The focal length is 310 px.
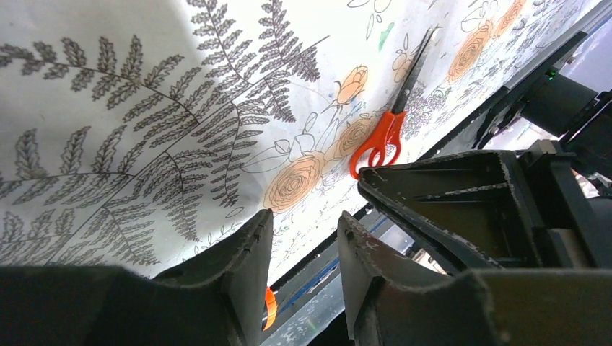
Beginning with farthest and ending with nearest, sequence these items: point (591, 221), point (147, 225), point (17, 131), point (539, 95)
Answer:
point (539, 95) → point (591, 221) → point (147, 225) → point (17, 131)

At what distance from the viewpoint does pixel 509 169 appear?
0.167 metres

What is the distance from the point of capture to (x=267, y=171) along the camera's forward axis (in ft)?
0.450

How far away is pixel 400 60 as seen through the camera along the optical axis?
0.492 feet

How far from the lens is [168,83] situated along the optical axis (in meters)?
0.080

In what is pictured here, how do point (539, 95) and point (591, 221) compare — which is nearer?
point (591, 221)

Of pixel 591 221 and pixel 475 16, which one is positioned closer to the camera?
pixel 591 221

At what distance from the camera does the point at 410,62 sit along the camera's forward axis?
0.158 m

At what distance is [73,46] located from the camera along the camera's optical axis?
2.41 inches

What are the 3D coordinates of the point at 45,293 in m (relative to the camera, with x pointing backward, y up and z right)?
(-0.033, -0.013, -0.028)

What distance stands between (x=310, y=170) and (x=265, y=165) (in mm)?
36

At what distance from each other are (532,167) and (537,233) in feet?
0.121

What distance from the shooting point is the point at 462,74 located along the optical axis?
8.75 inches

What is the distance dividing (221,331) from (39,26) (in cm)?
6.8

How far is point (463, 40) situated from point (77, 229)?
21.0 cm

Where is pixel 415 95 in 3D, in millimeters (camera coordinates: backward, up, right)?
(-190, 50, 66)

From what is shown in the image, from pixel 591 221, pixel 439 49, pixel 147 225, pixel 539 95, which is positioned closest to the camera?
pixel 147 225

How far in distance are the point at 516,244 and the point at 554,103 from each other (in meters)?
0.313

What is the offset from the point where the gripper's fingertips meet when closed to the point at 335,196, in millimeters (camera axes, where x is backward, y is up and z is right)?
(-65, 5, 22)

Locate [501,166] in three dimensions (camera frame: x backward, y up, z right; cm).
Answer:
(-17.0, 0.6, 10.7)

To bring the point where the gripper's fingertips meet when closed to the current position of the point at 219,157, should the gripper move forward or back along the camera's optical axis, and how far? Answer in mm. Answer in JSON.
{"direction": "back", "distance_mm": 39}

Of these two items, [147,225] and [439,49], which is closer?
[147,225]

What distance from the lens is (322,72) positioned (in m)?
0.118

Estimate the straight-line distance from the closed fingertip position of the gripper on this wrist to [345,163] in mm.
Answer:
53

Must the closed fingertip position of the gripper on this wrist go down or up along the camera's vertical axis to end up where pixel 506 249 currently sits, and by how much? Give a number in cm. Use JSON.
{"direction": "down", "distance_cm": 1.9}

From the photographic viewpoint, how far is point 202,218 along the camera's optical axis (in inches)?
5.05

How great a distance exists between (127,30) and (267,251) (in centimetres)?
8.8
